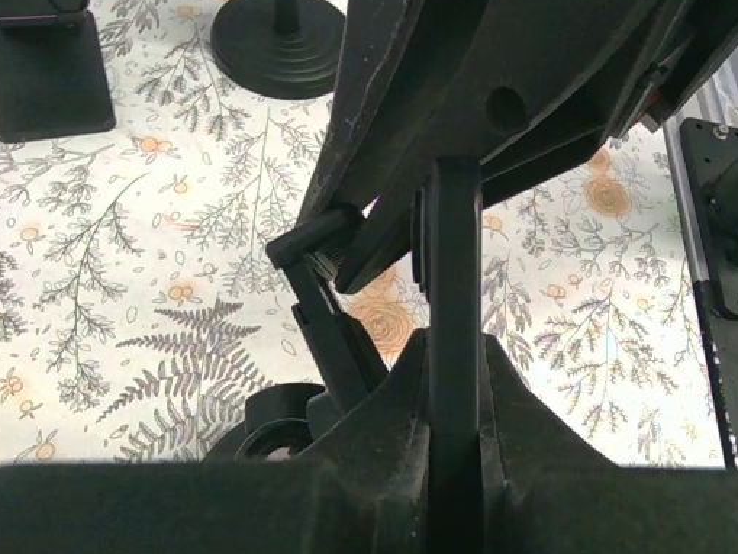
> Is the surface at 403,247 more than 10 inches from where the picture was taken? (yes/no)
No.
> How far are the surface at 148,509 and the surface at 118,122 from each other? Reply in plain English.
It comes to 18.4 inches.
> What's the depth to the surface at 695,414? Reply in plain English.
15.6 inches from the camera.
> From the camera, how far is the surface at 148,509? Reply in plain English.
The camera is 1.4 inches from the surface at 148,509.
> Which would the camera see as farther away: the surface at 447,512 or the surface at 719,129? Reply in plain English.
The surface at 719,129 lies farther out.
